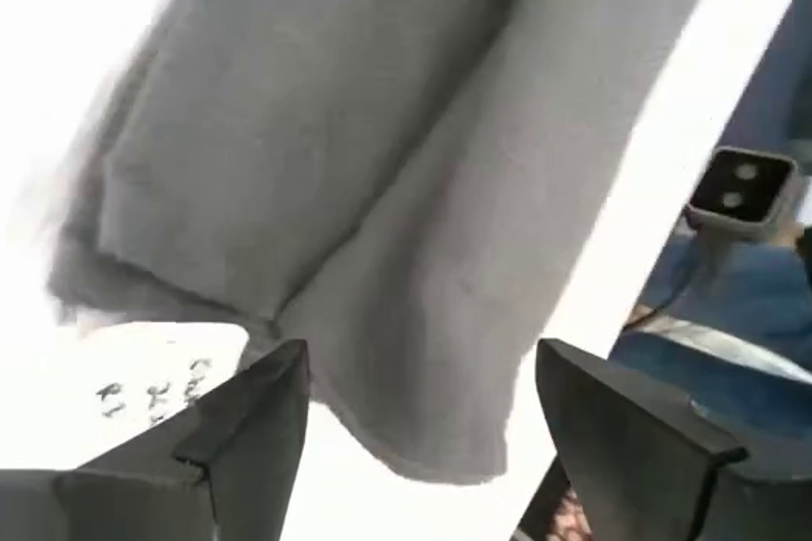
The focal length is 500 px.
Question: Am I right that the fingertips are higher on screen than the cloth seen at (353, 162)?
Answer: No.

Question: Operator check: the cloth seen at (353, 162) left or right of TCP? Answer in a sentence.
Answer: That's left.

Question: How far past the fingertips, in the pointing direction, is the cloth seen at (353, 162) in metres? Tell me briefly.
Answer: Something like 0.048 m.

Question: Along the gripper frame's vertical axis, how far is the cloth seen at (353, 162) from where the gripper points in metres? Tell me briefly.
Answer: 0.039 m up in the tool frame.

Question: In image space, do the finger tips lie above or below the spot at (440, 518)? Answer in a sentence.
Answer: The finger tips appear above the spot at (440, 518) in the photo.

